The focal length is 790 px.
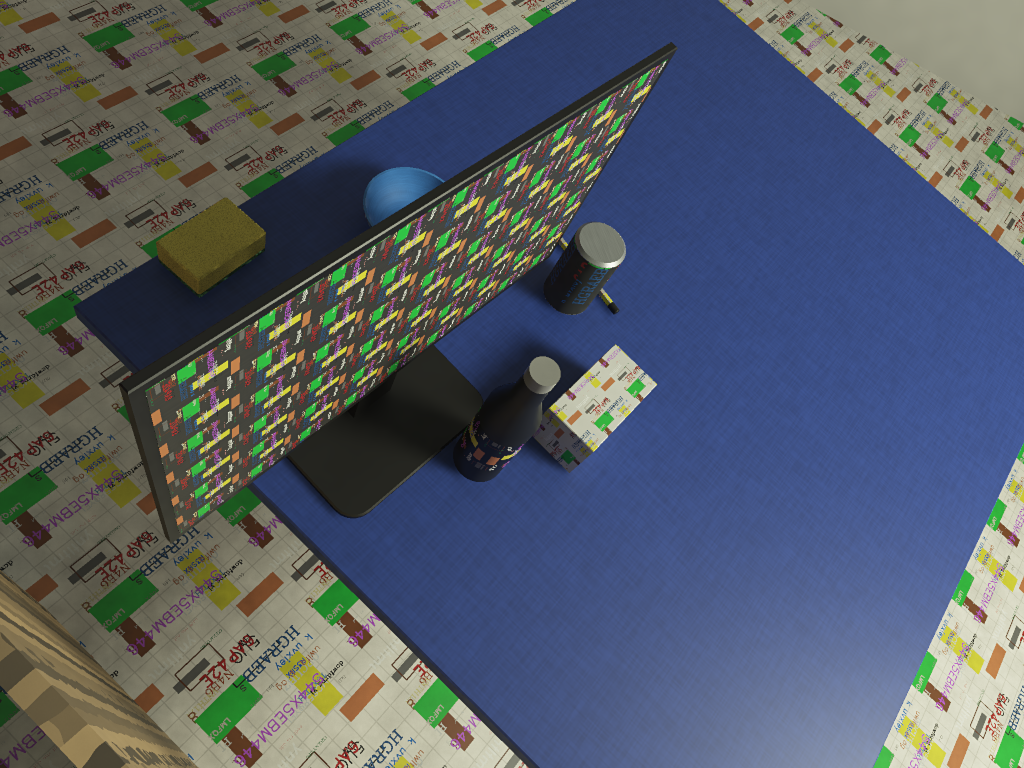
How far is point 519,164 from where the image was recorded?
597 mm

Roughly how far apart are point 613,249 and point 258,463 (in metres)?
0.485

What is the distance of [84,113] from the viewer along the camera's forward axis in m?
2.004

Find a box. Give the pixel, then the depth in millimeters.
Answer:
(593, 408), 902 millimeters

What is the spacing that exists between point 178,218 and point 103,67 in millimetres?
502

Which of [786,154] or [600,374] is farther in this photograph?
[786,154]

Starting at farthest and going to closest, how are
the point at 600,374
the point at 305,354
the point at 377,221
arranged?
the point at 377,221
the point at 600,374
the point at 305,354

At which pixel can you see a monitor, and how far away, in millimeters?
(370, 330), 640 millimeters

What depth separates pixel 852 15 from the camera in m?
3.190

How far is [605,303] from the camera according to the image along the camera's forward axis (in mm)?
1063

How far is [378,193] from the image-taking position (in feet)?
3.292

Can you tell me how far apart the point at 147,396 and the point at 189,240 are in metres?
0.503

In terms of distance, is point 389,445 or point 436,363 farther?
point 436,363

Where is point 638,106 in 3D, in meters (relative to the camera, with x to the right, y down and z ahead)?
(0.115, -0.253, 0.722)

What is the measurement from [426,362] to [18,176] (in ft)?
4.923

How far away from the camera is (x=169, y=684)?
5.036 feet

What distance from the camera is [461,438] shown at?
0.878 metres

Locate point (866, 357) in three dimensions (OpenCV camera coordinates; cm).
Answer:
(52.4, -3.9, 117.2)

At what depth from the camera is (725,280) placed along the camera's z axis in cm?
115.1
